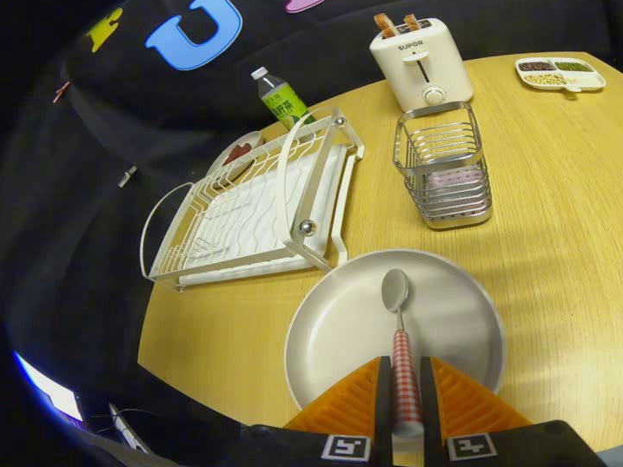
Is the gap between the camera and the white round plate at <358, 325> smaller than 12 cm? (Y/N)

N.

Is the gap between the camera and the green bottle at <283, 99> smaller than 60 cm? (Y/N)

Y.

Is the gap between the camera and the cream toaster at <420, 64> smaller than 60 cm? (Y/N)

Y.

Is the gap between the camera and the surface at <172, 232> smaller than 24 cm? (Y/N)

N.

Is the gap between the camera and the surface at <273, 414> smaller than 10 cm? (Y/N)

N.

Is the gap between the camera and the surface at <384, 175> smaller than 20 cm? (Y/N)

N.

